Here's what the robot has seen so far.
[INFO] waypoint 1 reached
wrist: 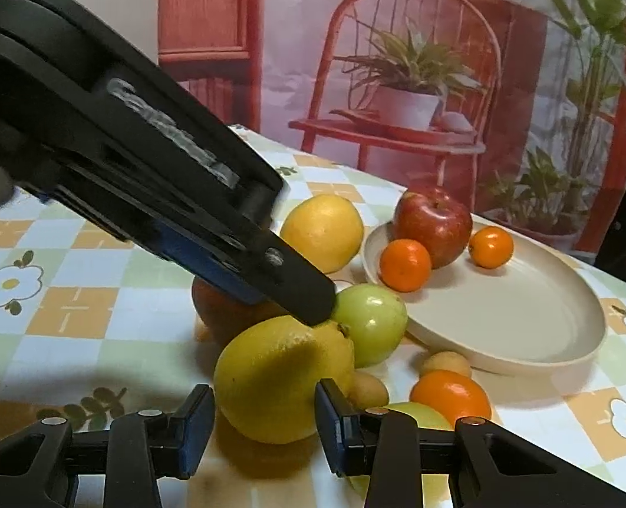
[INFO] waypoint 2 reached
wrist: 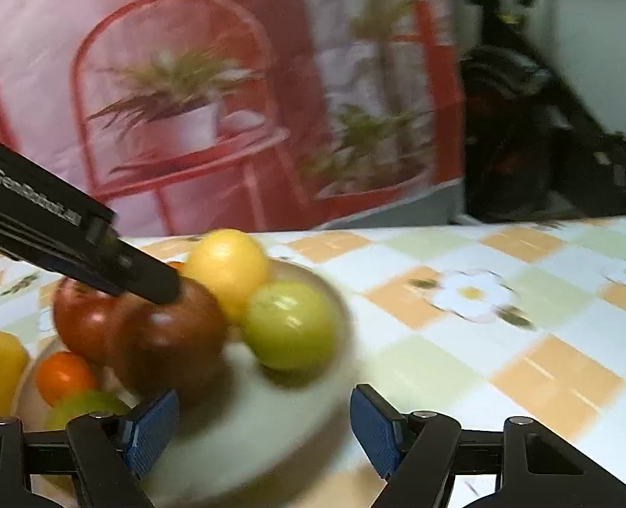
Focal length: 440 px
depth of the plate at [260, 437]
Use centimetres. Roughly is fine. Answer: 19
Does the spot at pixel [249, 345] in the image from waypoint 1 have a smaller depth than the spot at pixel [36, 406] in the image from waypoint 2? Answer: Yep.
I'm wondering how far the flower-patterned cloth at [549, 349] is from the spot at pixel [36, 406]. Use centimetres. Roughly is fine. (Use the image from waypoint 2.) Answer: 29
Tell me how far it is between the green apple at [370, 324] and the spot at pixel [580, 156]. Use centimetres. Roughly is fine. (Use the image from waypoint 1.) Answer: 108
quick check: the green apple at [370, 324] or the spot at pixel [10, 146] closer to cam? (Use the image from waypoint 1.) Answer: spot at pixel [10, 146]
